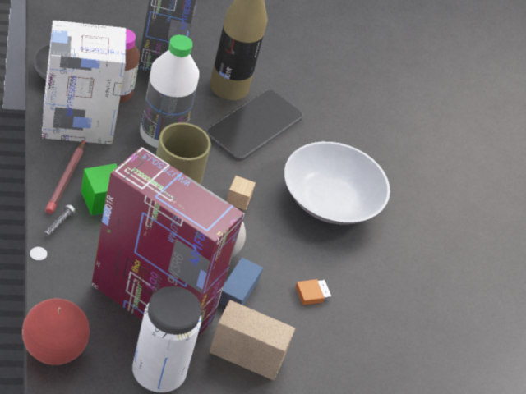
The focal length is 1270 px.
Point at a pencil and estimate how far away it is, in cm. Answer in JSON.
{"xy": [65, 179], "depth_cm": 170.9}
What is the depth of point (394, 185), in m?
1.84
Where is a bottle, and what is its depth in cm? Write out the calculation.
Pixel: (169, 89)
Endpoints: (148, 87), (194, 96)
Size in pixels = √((194 - 148)² + (96 - 87)²) = 47 px
Real size ≈ 6.4 cm
Distance = focal length · real size / size in pixels = 1270 · 6.4 / 47 = 172.9 cm
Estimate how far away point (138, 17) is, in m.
1.98
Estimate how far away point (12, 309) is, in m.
2.33
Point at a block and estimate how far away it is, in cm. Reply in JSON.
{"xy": [241, 282], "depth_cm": 163.1}
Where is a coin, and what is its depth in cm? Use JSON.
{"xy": [38, 254], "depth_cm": 162.6}
